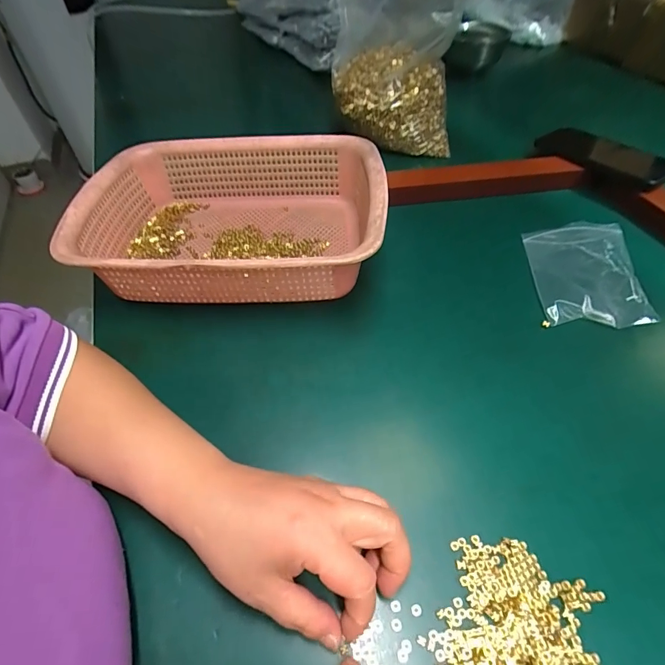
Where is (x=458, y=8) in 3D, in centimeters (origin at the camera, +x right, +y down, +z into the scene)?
(14.0, -36.0, 45.6)

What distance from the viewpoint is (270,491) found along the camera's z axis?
22.9 cm

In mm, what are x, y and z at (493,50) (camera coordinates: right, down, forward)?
(290, -508, 736)

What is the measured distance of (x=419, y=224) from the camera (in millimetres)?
469

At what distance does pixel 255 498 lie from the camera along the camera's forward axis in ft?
0.74

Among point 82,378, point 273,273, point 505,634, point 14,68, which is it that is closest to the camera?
point 505,634

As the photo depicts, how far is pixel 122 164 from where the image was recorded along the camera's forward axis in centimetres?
46.0

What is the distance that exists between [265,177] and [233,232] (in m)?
0.08

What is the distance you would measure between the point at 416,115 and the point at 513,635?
57.2 centimetres

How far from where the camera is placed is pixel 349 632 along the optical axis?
0.707 ft

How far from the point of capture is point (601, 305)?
39.0 cm

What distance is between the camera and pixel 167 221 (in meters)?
0.48

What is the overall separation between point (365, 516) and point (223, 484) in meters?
0.09

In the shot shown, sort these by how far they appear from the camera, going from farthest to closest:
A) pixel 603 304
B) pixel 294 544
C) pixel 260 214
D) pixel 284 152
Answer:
pixel 260 214, pixel 284 152, pixel 603 304, pixel 294 544

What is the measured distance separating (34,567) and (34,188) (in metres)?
2.47

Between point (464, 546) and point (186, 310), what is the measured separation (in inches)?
12.48

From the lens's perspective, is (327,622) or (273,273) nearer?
(327,622)

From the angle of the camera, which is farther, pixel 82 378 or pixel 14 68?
pixel 14 68

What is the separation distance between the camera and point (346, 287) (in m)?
0.38

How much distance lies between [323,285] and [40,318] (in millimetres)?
221

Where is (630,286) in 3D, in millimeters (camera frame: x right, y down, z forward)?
(292, -45, 397)

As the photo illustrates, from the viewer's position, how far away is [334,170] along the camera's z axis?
0.48 metres

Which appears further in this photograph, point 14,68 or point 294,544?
point 14,68
